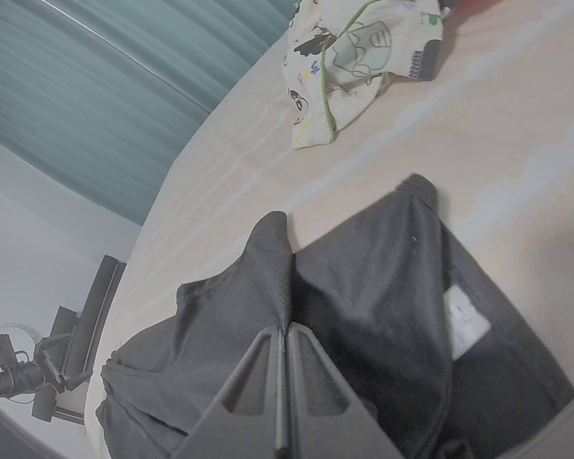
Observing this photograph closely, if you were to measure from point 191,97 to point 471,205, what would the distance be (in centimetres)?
164.7

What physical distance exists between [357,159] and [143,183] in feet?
7.151

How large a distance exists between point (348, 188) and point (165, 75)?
5.240ft

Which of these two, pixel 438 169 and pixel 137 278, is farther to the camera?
pixel 137 278

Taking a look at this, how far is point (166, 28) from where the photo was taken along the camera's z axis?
2.956ft

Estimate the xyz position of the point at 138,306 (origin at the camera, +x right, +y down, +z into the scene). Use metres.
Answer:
(-0.308, 0.166, 0.407)

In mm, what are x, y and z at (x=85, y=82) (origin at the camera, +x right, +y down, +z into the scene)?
(-1406, -999, 1023)

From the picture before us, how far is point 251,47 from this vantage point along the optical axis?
1076 millimetres

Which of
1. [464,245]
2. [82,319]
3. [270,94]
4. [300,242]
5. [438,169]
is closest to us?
[464,245]

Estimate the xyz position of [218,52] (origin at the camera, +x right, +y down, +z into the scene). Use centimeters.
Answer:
(-40.4, -104.8, 107.5)

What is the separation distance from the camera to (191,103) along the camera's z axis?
4.331 feet

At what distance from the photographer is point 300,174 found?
18.1 cm

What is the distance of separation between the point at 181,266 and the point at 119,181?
2057 millimetres

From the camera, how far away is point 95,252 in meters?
1.775

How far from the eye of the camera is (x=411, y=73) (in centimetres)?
12.2

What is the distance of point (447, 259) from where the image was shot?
0.078 meters

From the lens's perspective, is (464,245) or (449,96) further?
(449,96)

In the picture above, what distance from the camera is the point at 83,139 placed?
134.7 centimetres

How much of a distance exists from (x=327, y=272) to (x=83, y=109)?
2.081 meters

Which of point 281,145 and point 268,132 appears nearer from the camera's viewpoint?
point 281,145

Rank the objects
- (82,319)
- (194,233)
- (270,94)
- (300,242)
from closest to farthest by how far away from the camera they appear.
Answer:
1. (300,242)
2. (194,233)
3. (270,94)
4. (82,319)

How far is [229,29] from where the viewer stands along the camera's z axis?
0.972 meters

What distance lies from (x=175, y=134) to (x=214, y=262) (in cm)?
164.9
